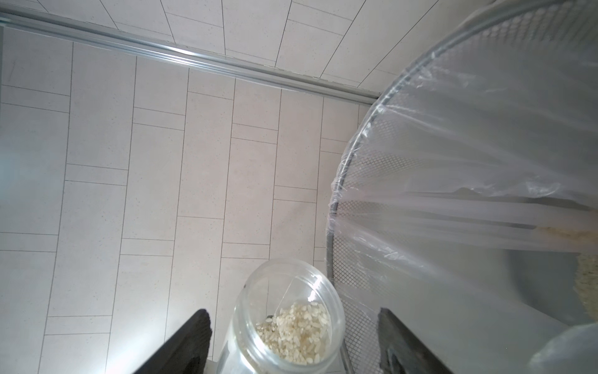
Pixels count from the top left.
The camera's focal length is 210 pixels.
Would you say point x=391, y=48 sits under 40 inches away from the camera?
yes
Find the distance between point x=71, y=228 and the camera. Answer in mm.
506 millimetres
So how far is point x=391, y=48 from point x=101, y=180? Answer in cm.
74.9 centimetres
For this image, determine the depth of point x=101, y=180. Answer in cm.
52.1 centimetres
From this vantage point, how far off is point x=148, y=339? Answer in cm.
52.8 centimetres
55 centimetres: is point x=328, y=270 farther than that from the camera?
no
